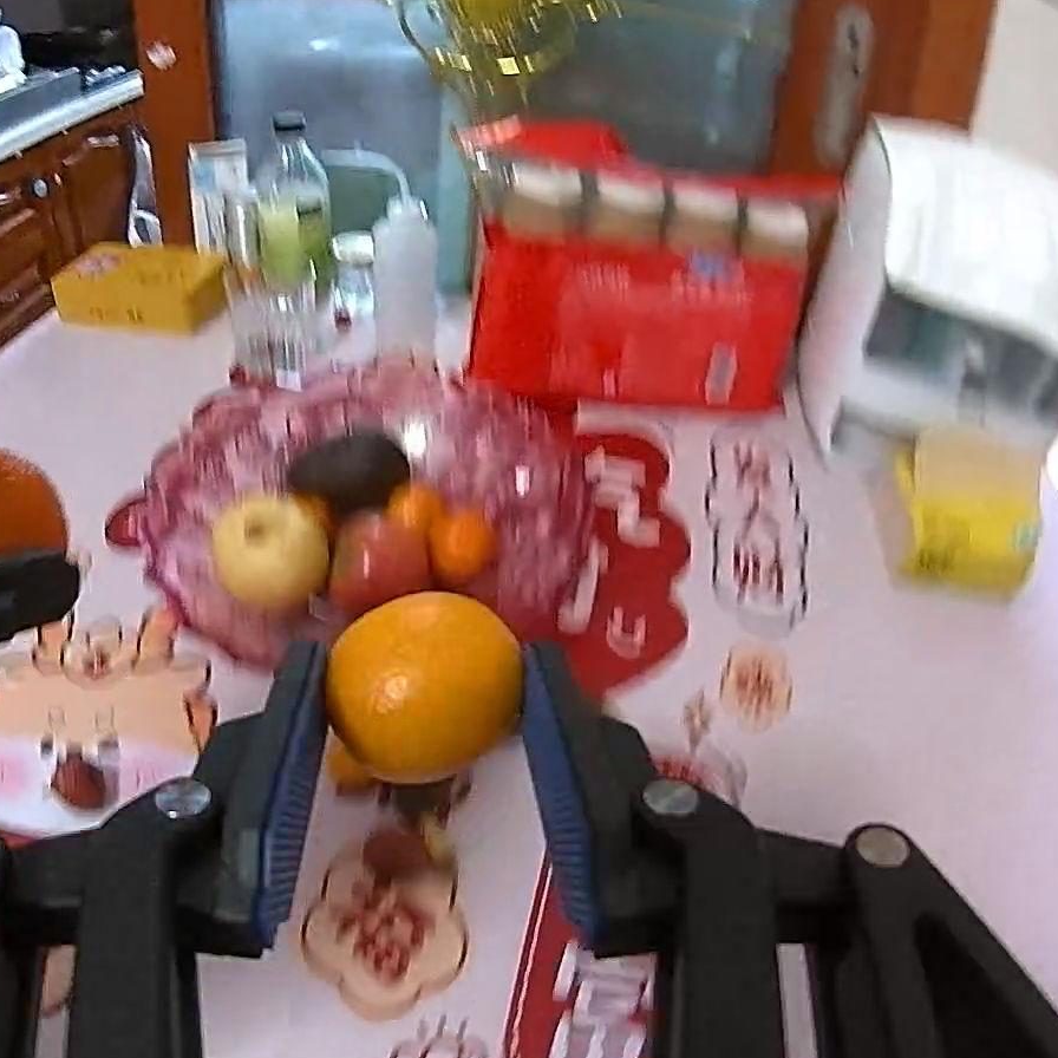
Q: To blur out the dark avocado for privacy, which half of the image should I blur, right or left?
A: Left.
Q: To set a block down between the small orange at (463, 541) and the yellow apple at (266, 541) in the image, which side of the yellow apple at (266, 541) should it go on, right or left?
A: Right.
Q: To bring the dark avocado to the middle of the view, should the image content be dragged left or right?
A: Right.
